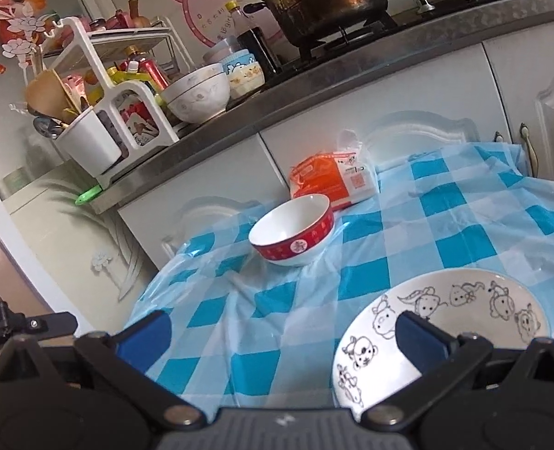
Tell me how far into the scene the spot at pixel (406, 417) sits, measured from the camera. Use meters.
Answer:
Maybe 0.054 meters.
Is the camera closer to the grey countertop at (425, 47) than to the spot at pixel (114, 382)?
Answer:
No.
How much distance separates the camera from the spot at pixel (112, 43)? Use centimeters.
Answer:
Roughly 63.7 centimeters.
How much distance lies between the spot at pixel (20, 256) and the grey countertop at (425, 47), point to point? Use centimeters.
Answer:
77.6 centimeters or so.
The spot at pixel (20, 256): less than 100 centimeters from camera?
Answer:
Yes.
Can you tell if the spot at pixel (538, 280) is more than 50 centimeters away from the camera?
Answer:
No.
